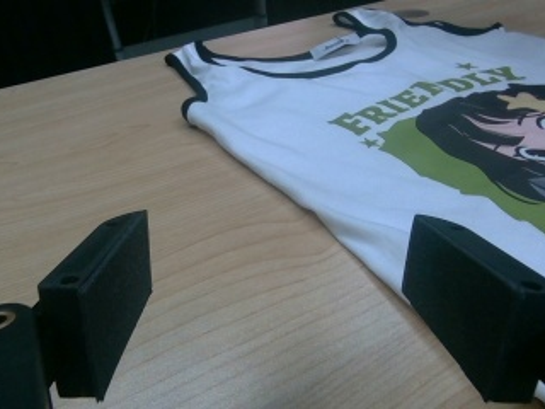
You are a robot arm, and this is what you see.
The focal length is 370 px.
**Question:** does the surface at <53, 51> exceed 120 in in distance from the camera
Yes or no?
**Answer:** No

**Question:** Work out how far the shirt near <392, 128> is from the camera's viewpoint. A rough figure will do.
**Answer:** About 10 in

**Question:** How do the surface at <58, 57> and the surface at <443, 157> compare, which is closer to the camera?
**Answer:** The surface at <443, 157>

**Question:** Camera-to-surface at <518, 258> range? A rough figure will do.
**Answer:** About 6 in

